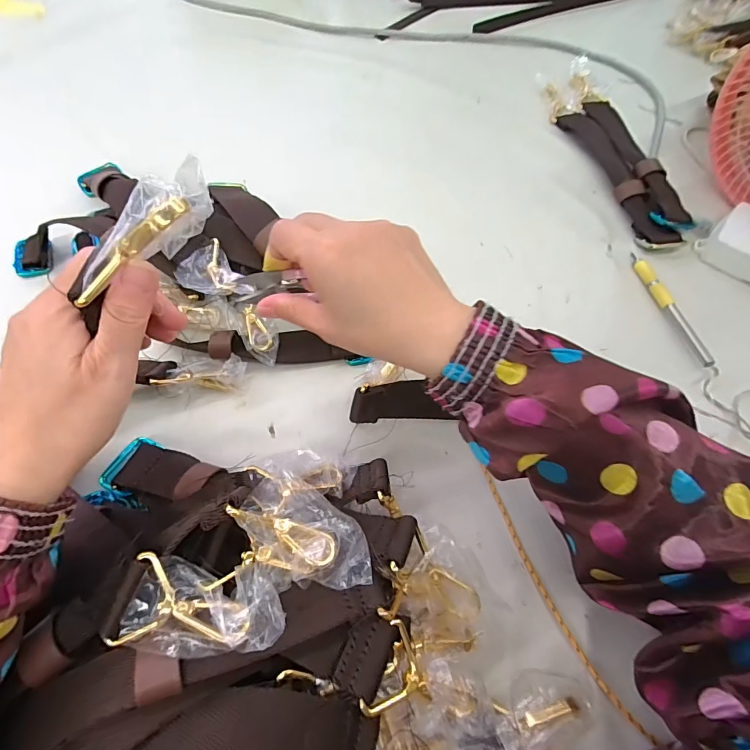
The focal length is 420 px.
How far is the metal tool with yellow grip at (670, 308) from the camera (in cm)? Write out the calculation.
Edge pixels: (632, 253), (710, 368)
Physical size ≈ 13.2 cm
Size in the image = √((710 − 632)² + (368 − 253)²) = 139 px
Distance = focal length × physical size / size in the image = 420 × 13.2 / 139 = 39.9 cm
